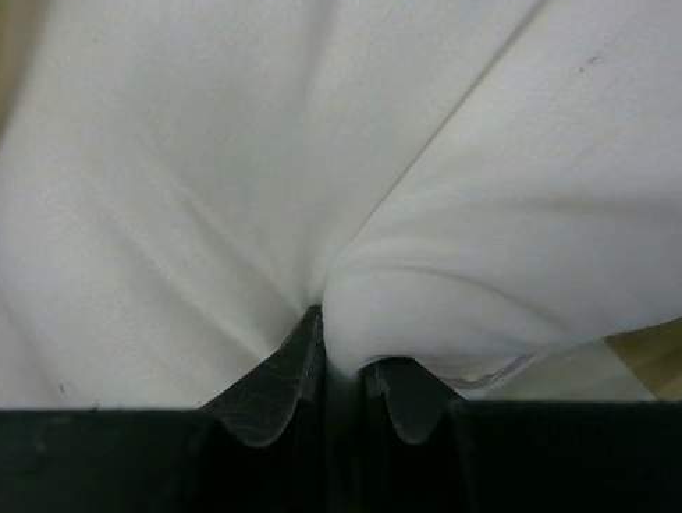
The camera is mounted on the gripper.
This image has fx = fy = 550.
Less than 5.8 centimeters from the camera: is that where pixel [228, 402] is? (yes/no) no
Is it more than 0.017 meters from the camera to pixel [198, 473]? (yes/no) yes
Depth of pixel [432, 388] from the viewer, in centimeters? 8.9 centimeters
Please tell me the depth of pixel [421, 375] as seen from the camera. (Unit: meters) 0.095 meters
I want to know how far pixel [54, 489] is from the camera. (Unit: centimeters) 3.1 centimeters
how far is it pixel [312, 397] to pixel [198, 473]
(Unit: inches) 2.2 inches
